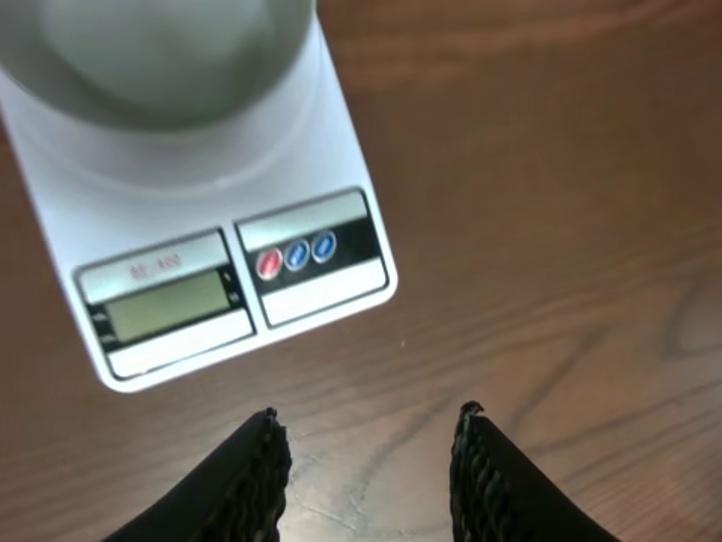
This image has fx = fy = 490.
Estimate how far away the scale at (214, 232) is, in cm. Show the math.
True size ≈ 15.2 cm
Edge pixels: (31, 203), (341, 93)
Size in the image = √((341 − 31)² + (203 − 93)²) = 329 px
Depth = focal length × true size ÷ size in the image = 490 × 15.2 ÷ 329 = 22.6 cm
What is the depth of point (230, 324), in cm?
23.8
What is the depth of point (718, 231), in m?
0.344
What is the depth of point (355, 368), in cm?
26.9
